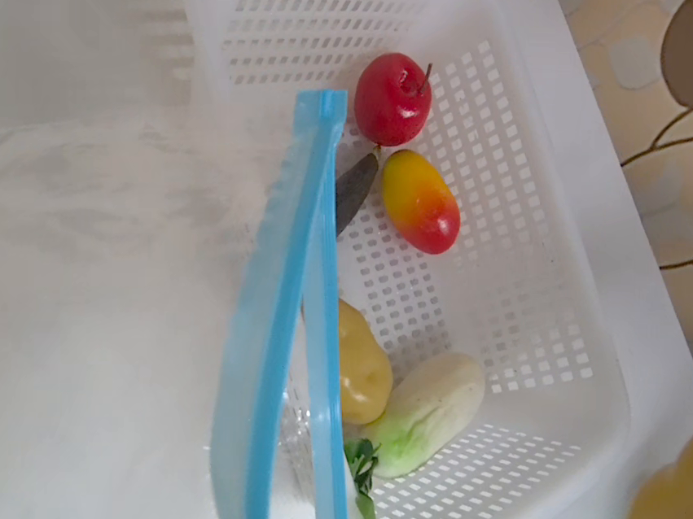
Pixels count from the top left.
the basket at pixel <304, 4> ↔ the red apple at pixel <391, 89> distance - 3.7 inches.
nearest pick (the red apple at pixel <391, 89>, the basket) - The basket.
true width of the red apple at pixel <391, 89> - 2.2 inches.
